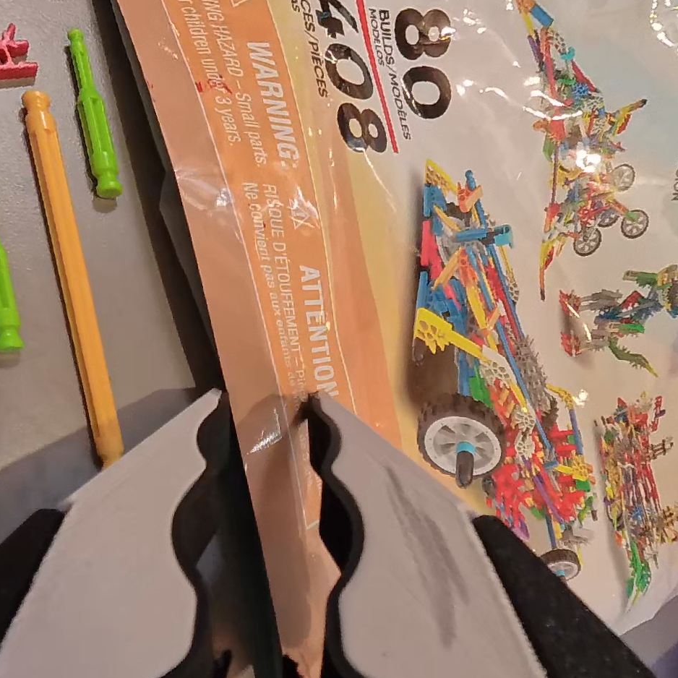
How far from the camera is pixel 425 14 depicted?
0.698ft

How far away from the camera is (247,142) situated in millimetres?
157

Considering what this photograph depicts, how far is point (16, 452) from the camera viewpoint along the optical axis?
0.12 metres

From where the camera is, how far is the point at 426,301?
19.6 centimetres

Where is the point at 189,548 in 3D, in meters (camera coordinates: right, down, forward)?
(-0.024, 0.034, 0.087)

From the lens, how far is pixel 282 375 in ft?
0.49

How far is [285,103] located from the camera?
0.554 ft

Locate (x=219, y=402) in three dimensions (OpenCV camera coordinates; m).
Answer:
(-0.026, 0.014, 0.124)

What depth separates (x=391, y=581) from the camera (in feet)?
0.26

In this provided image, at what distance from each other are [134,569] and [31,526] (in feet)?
0.07

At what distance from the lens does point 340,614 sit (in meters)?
0.07

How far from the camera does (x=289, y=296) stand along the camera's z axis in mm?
156

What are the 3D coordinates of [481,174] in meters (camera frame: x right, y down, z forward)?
(0.045, -0.052, 0.217)
